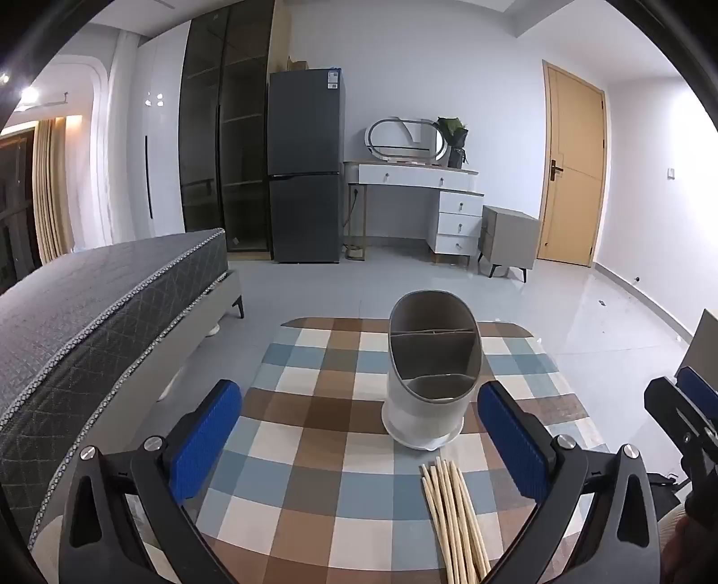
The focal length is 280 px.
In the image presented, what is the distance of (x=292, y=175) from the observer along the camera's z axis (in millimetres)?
1631

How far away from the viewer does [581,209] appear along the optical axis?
2.050 m

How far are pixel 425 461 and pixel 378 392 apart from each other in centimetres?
13.9

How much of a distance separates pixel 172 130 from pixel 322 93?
1.271m

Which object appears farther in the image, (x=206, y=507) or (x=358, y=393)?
(x=358, y=393)

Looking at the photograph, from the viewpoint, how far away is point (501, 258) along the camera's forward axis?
1713 mm

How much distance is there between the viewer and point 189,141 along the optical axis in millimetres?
1557

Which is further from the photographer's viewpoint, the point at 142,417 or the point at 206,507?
the point at 142,417

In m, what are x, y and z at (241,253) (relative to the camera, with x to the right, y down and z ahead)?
(-0.906, -0.415, 1.991)

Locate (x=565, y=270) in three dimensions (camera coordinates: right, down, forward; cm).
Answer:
(202.4, -35.6, 213.1)

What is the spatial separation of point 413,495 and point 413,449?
0.070 m

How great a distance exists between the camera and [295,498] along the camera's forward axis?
0.255 meters

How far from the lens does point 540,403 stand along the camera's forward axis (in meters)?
0.371

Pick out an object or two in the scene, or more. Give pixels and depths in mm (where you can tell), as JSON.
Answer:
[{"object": "bed", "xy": [99, 306]}, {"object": "white utensil holder", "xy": [426, 395], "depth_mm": 287}, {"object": "bench", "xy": [314, 472], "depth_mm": 290}, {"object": "dark fridge", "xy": [308, 171], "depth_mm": 1616}]

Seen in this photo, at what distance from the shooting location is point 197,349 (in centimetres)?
102.0

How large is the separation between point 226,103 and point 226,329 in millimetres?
1647

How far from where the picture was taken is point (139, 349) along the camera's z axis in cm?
57.5
